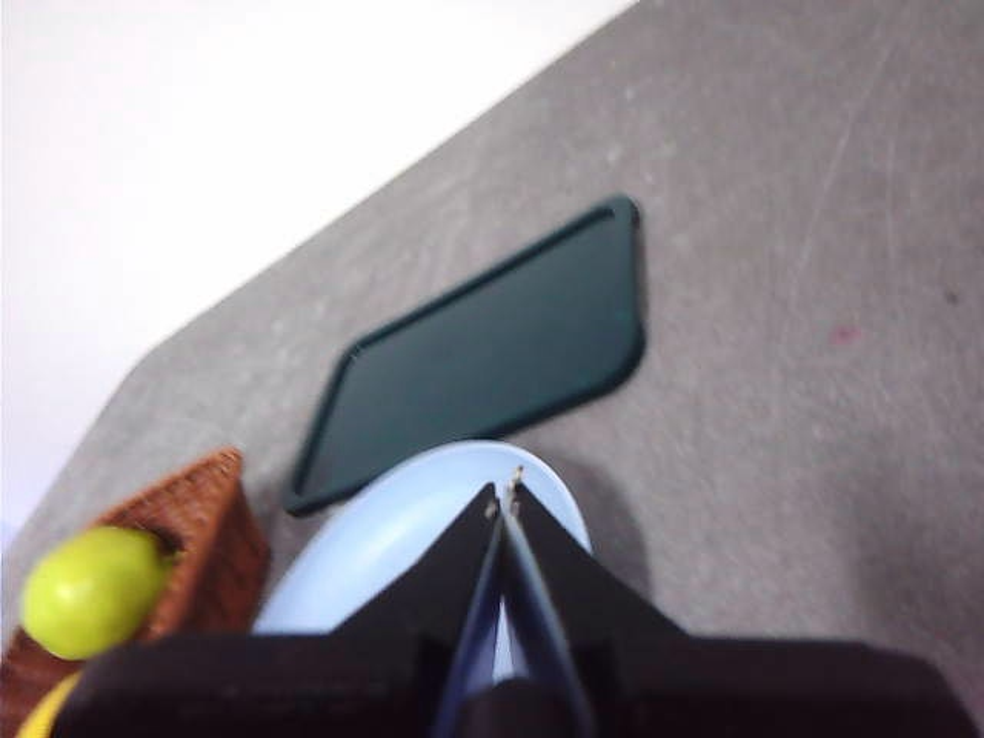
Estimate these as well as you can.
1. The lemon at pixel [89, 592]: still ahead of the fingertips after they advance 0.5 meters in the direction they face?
Nope
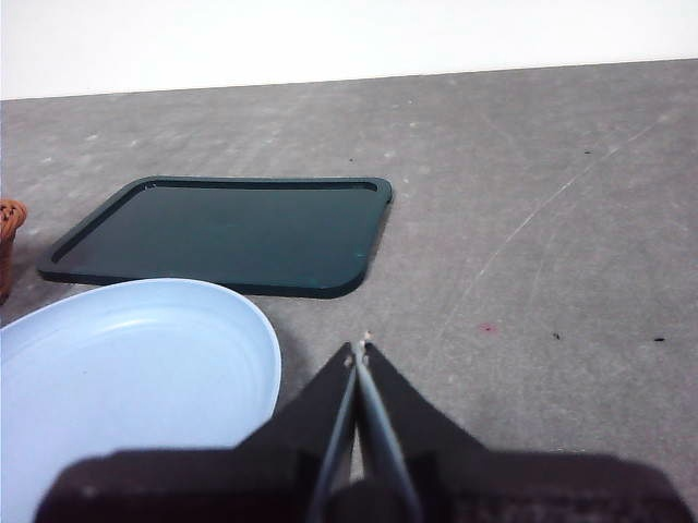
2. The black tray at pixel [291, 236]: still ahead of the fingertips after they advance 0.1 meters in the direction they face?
Yep
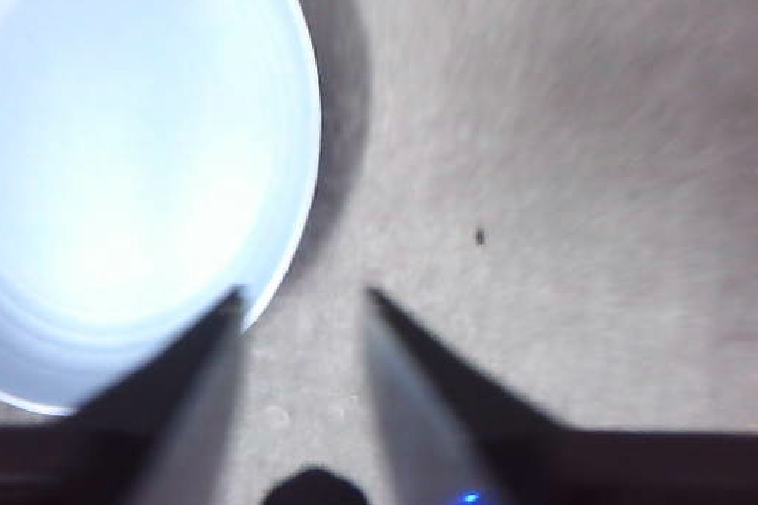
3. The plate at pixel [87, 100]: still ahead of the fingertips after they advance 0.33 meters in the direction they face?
Nope
